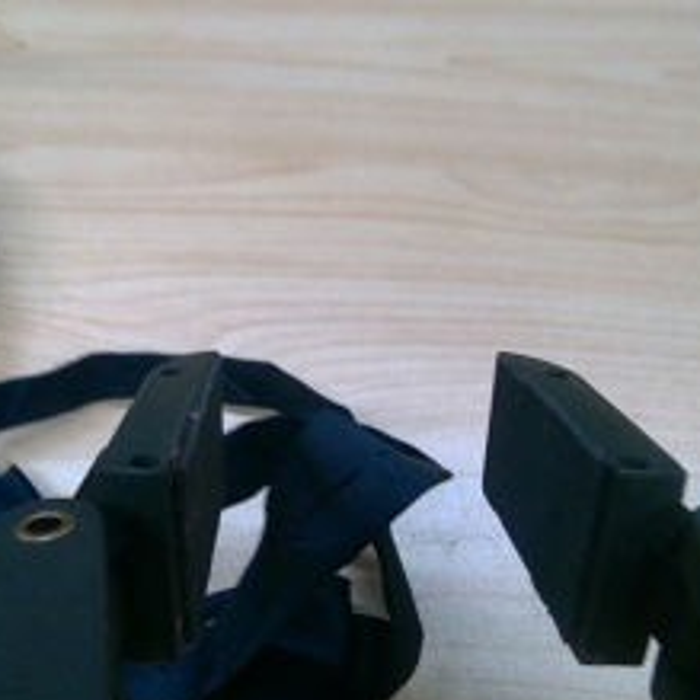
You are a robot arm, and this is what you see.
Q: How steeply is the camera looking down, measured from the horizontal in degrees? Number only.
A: 56
